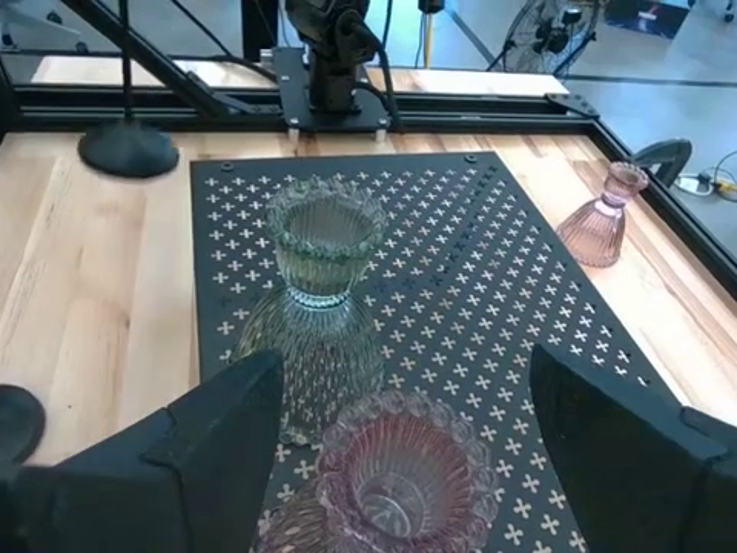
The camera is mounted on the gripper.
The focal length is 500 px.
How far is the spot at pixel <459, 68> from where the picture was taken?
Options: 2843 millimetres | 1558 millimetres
2843 millimetres

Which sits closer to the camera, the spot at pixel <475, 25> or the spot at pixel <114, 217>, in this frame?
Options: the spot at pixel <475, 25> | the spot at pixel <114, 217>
the spot at pixel <114, 217>

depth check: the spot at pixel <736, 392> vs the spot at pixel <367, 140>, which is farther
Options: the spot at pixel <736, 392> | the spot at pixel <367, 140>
the spot at pixel <367, 140>

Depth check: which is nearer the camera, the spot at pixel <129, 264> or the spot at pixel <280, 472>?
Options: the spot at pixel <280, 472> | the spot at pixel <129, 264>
the spot at pixel <280, 472>

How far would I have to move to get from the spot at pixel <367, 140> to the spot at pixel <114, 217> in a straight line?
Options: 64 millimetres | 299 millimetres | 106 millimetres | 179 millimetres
299 millimetres

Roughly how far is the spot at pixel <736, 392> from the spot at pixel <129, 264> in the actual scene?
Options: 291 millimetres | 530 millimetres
530 millimetres

